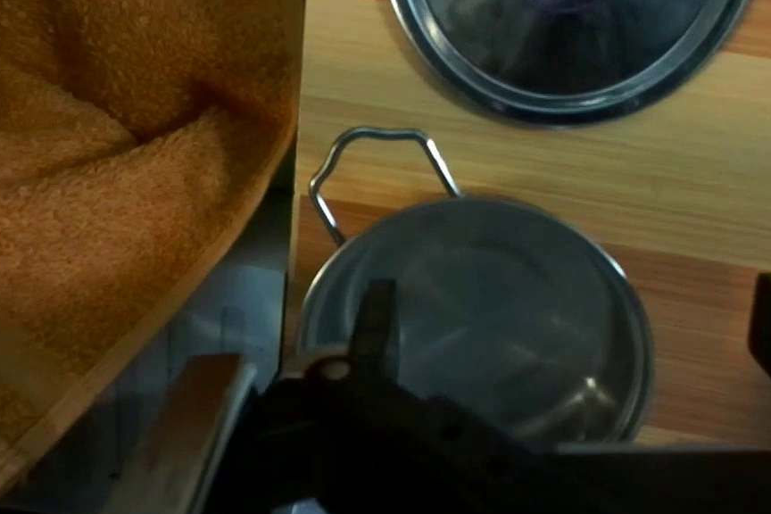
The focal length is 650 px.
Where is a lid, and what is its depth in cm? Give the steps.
Pixel: (568, 9)
Edge pixels: (400, 18), (736, 18)
Apparent size = 736 - 400 = 336 px
Actual size: about 8.9 cm
Distance from the camera = focal length * actual size / apparent size = 650 * 8.9 / 336 = 17.2 cm
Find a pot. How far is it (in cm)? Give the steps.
Pixel: (521, 317)
Edge pixels: (325, 227), (652, 360)
Apparent size = sqrt((652 - 325)^2 + (360 - 227)^2) = 353 px
Actual size: about 10.6 cm
Distance from the camera = focal length * actual size / apparent size = 650 * 10.6 / 353 = 19.5 cm
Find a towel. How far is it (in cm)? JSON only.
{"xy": [101, 25], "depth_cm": 23.2}
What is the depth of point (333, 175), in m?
0.196
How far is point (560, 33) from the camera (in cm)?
17.6
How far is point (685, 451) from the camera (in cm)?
10.2
